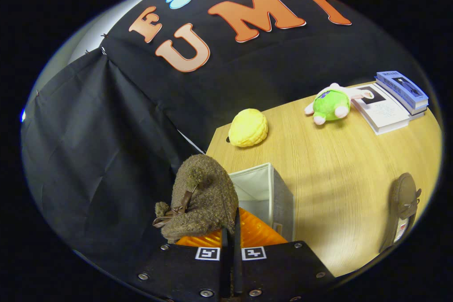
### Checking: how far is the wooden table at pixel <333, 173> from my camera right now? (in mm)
Roughly 300 mm from the viewpoint.

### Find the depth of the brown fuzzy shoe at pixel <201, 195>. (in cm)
The depth is 12.4 cm.

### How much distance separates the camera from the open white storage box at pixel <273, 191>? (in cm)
Estimated at 19.5 cm.

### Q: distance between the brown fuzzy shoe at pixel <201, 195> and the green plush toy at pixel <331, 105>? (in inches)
Roughly 16.7 in.

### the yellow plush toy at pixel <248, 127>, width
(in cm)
I'd say 14.3 cm.

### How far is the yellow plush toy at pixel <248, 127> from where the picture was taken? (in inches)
The yellow plush toy at pixel <248, 127> sits about 19.7 in away.

